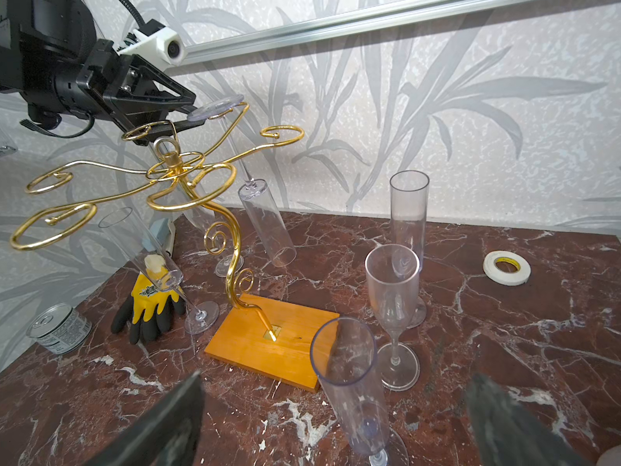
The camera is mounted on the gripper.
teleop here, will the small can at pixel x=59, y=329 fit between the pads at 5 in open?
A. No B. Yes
B

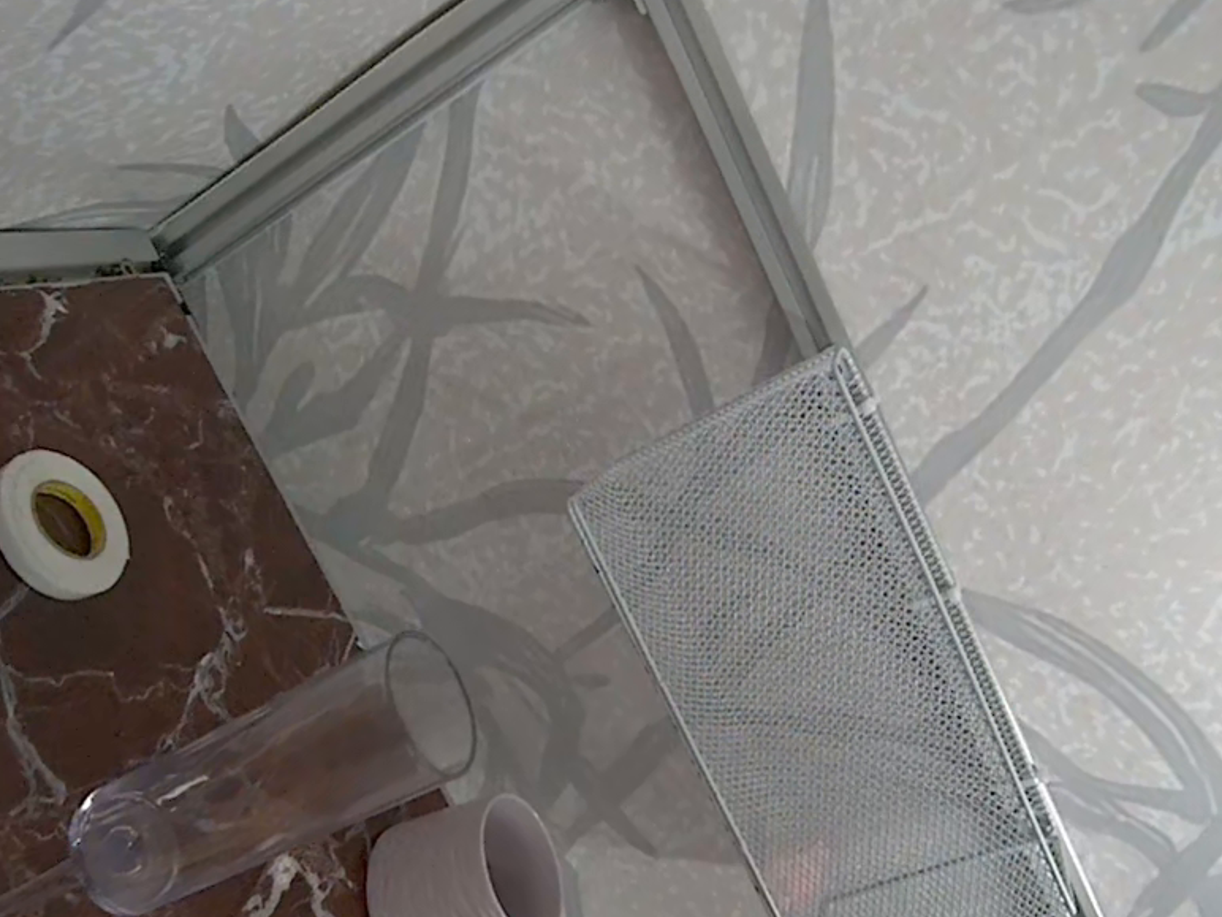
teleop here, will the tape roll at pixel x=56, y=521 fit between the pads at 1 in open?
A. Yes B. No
B

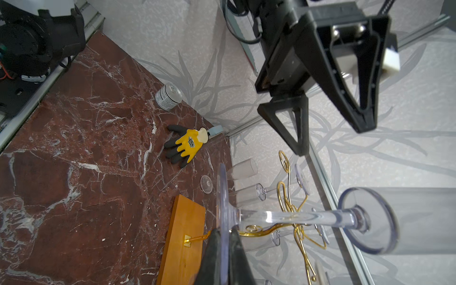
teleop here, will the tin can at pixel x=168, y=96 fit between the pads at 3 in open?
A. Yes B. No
B

